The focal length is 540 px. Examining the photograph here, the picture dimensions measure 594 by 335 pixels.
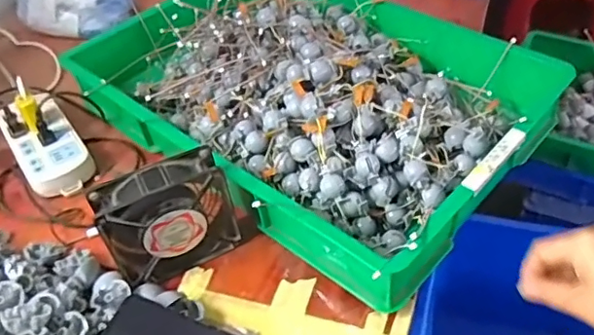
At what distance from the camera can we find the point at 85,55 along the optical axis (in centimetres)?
77.3

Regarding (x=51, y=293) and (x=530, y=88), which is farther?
(x=530, y=88)

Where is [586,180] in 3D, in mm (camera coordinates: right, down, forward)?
(583, 26, 1064)

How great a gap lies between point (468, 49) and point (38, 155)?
1.901 ft

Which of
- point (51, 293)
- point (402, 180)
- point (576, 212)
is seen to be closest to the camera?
point (51, 293)

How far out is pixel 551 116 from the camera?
66.4 cm

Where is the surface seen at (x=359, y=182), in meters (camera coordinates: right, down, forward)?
(0.064, 0.015, 0.556)

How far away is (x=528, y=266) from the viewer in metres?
0.44

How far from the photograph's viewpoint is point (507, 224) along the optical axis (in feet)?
3.72

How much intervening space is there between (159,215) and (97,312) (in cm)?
10.7

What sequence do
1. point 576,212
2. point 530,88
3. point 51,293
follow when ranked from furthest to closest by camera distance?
1. point 576,212
2. point 530,88
3. point 51,293

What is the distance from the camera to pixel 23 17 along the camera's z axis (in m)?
1.02

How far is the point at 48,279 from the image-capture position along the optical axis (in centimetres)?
54.9

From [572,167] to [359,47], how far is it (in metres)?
0.59

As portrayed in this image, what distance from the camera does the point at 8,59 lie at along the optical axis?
38.19 inches

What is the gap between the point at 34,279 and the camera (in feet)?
1.79

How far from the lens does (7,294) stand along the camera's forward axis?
514 mm

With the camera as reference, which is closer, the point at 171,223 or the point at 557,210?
the point at 171,223

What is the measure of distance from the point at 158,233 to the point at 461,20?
2.333 feet

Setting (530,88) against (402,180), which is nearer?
(402,180)

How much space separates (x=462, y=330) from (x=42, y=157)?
0.95 metres

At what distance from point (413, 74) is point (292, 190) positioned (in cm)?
27.3

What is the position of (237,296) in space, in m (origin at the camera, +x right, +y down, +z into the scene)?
(-0.058, 0.128, 0.547)
